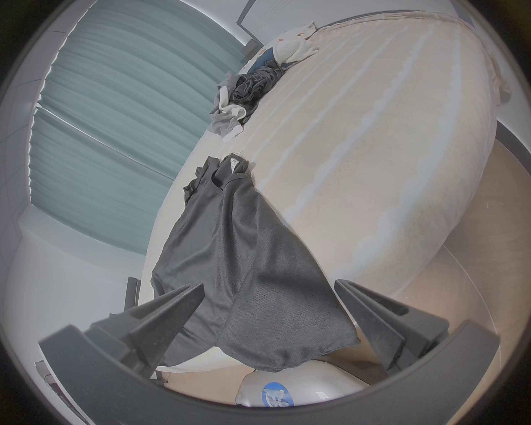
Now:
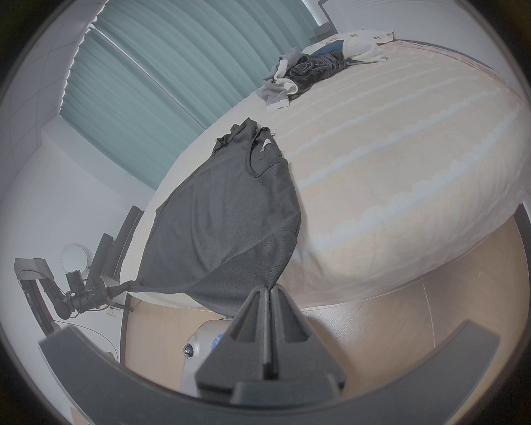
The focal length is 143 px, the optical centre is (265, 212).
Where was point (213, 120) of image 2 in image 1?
[178, 169]
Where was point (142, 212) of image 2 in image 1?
[139, 280]
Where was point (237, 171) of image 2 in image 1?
[214, 218]
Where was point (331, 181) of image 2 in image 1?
[323, 198]
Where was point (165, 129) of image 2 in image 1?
[135, 192]
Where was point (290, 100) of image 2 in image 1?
[243, 124]
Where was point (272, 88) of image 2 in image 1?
[221, 119]
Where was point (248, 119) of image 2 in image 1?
[209, 157]
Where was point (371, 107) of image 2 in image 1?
[326, 99]
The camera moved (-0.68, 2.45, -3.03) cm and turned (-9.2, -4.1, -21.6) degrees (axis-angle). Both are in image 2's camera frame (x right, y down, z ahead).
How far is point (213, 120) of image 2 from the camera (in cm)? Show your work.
In image 1: (178, 169)
Lens distortion: too large to triangulate
Estimated depth ~ 147.9 cm
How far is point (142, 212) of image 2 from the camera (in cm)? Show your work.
In image 1: (139, 280)
Lens distortion: too large to triangulate
Estimated depth ~ 195.7 cm
